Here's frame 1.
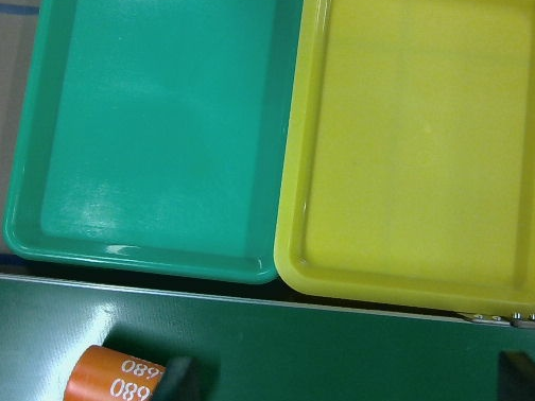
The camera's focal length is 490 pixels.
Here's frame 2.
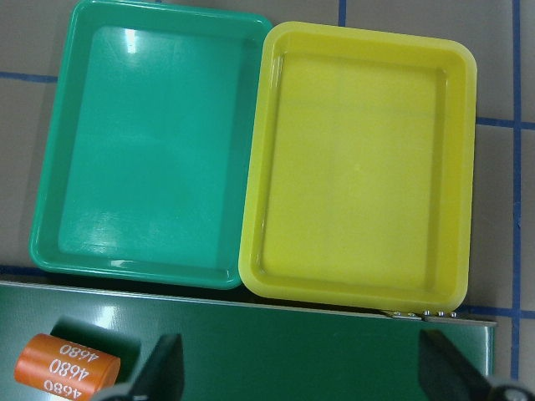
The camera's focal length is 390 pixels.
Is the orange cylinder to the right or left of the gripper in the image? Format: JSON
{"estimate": "left"}
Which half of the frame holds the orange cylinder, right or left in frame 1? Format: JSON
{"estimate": "left"}
